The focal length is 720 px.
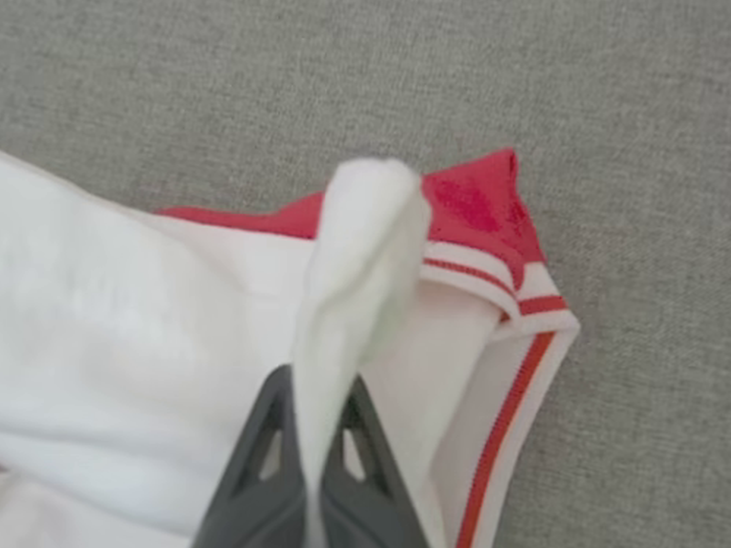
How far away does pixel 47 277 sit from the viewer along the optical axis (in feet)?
0.415

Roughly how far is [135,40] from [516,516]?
17.5 centimetres

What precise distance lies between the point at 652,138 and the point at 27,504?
18.4 centimetres

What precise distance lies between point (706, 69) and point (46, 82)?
0.629 ft

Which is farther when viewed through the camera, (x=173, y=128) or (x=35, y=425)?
(x=173, y=128)

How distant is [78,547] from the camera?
0.169 metres

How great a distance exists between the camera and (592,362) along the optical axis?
0.176 m

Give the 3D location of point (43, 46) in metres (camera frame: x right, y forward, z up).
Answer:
(-0.103, 0.225, 0.072)

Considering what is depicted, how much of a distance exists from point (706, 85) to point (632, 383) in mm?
84

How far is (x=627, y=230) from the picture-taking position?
18.6 centimetres

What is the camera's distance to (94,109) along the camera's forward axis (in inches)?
8.43

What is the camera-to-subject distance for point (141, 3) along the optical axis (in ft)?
0.743

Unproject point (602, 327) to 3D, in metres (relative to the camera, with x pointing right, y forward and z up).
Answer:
(0.057, 0.179, -0.013)

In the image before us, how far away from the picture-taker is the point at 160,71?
21.6cm

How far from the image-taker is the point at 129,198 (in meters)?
0.202

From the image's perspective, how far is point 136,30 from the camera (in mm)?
222

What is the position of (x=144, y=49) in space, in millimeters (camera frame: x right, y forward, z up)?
(-68, 220, 69)

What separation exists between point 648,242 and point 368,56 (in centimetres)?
9.2

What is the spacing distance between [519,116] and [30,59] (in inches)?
5.99

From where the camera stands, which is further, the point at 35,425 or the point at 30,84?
the point at 30,84
